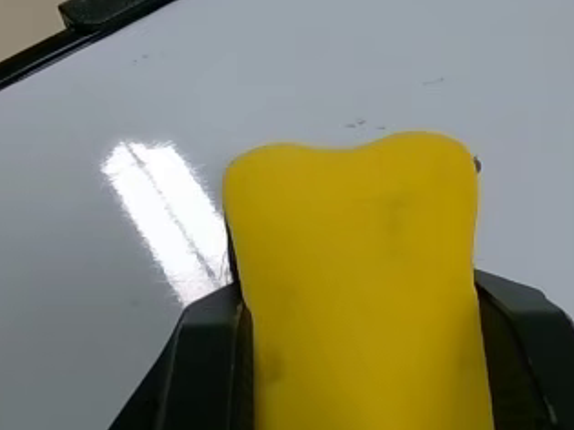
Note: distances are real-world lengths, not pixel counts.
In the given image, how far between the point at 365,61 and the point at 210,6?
2.9 cm

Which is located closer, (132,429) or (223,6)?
(132,429)

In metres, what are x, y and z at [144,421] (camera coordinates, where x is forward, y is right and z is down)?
(0.070, -0.014, 0.020)

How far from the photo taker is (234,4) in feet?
0.423

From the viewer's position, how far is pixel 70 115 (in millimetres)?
120

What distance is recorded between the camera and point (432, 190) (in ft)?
0.319

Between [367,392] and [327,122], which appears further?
[327,122]

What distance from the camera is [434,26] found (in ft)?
0.419

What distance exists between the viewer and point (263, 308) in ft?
0.291

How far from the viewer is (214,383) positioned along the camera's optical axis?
0.071 m

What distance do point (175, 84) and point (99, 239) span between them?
0.030 meters

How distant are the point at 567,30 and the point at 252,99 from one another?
0.186ft

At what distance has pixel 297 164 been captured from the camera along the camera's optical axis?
9.9cm

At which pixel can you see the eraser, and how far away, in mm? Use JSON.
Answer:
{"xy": [359, 348], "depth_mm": 84}

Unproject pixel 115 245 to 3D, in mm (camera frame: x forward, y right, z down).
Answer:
(112, -27, 5)

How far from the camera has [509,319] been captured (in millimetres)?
81

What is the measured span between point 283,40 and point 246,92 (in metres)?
0.012
